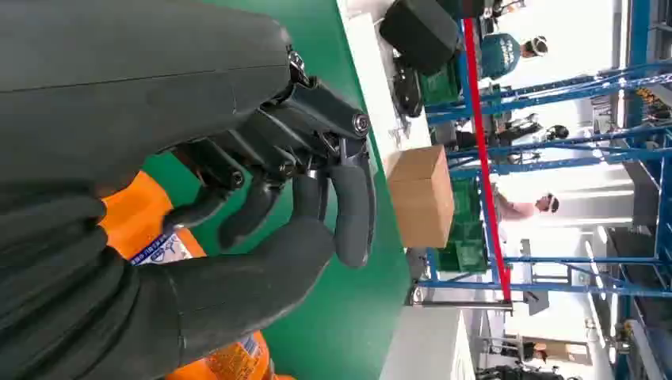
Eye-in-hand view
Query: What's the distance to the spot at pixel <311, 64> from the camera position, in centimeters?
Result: 62.4 cm
